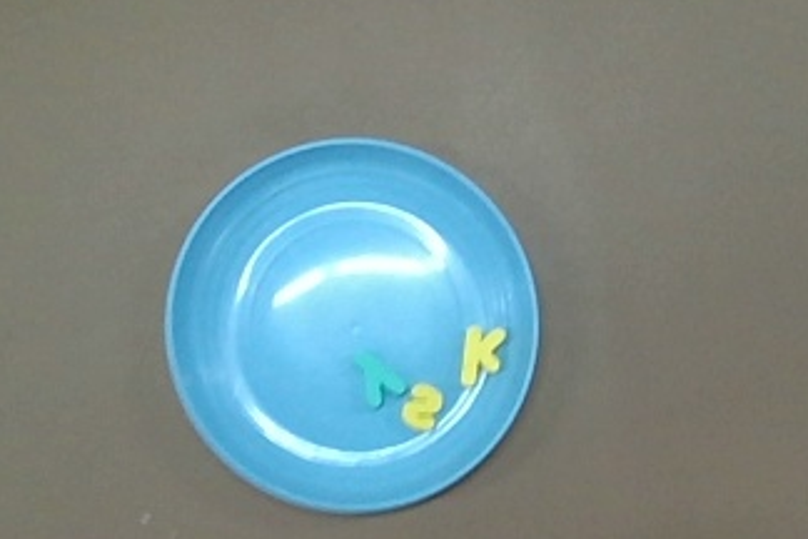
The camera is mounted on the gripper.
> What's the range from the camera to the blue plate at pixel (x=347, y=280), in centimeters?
53.4
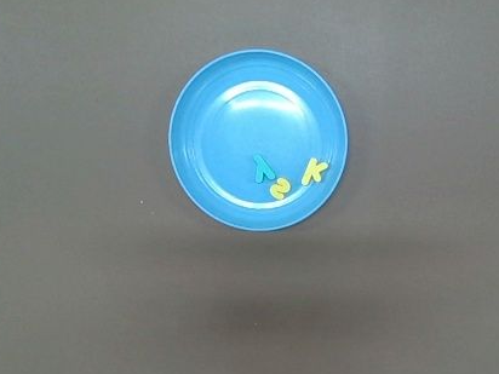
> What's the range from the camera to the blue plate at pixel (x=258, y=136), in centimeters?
53.7
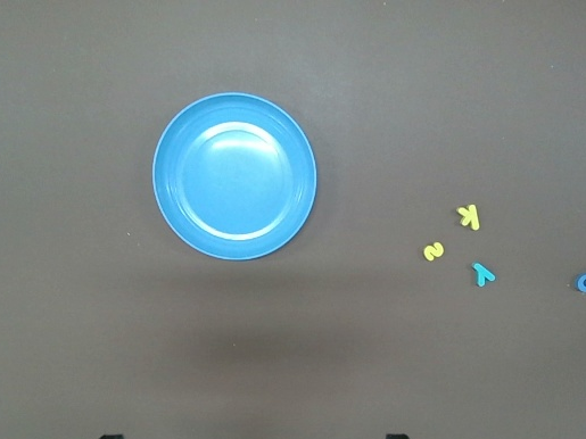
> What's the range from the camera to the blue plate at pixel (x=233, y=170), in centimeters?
54.8
